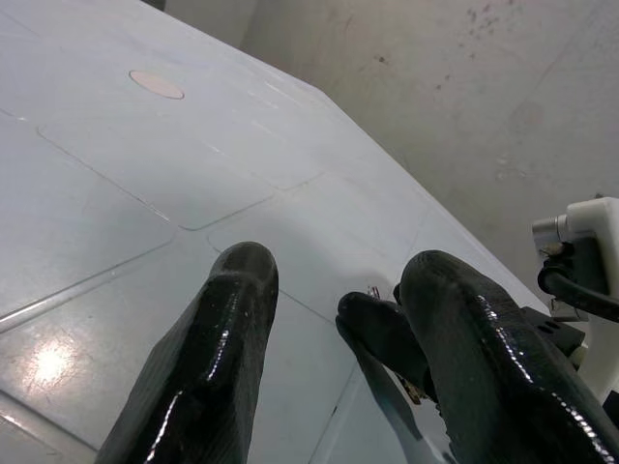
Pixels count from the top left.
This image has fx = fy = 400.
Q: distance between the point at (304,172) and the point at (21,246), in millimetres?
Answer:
257 millimetres.
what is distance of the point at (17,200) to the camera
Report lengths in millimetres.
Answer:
160 millimetres.
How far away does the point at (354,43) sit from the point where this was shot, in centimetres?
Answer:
96.7 centimetres.
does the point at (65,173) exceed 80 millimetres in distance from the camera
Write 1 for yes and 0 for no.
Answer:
1
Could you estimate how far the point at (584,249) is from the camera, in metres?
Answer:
0.147 metres.
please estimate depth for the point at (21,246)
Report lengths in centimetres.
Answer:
14.3 centimetres.
